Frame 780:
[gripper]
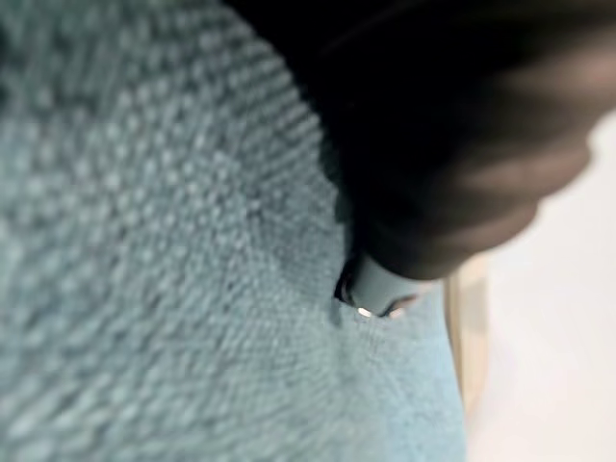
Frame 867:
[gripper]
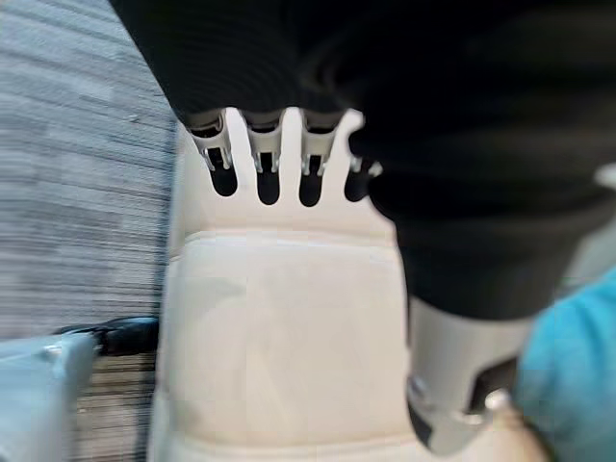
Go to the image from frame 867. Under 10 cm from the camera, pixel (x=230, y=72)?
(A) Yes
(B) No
A
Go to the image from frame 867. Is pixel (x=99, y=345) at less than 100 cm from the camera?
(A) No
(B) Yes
B
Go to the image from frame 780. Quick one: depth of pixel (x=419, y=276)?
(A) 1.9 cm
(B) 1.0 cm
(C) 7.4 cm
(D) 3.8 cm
C
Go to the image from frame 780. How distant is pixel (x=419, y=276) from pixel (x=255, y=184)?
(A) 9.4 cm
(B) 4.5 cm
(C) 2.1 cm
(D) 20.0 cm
B
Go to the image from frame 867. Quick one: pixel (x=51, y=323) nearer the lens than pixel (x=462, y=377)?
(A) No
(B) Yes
A
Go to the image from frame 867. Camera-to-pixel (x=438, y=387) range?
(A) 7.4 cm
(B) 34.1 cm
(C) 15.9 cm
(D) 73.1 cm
A
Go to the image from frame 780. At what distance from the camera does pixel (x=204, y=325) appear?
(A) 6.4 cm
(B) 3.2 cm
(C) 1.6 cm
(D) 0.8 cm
A
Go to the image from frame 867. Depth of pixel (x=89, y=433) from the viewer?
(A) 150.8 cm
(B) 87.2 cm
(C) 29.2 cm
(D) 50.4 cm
D
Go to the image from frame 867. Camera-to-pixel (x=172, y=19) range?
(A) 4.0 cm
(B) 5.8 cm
B
